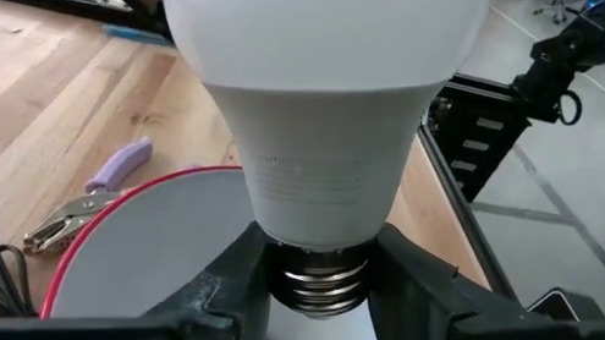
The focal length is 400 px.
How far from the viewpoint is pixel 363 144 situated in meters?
0.071

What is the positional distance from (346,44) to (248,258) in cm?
4.6

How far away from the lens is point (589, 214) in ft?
7.342

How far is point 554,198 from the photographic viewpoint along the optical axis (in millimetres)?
2276

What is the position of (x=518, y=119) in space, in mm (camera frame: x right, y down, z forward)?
(328, -77, 612)

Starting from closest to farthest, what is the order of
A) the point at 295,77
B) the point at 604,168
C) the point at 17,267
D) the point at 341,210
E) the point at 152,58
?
the point at 295,77 < the point at 341,210 < the point at 17,267 < the point at 152,58 < the point at 604,168

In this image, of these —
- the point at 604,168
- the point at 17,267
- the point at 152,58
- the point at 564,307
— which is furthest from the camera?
the point at 604,168

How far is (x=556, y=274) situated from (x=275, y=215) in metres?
2.113

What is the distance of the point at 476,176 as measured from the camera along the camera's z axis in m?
0.674

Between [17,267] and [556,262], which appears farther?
[556,262]

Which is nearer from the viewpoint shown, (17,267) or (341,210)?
(341,210)

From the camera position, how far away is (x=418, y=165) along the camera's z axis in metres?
0.439

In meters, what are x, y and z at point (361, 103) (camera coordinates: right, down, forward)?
(0.009, -0.011, 0.063)

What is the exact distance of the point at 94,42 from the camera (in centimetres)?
45.7

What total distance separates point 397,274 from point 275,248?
2.9 cm

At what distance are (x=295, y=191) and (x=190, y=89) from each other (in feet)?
1.260

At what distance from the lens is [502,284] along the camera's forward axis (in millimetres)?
326

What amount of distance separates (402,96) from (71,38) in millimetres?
499

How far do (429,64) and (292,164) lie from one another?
29 millimetres

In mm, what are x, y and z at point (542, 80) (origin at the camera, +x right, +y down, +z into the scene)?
(349, -131, 589)

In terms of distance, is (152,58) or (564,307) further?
(152,58)

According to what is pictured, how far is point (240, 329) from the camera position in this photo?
0.061m

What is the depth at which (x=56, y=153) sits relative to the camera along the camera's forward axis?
30.6 cm
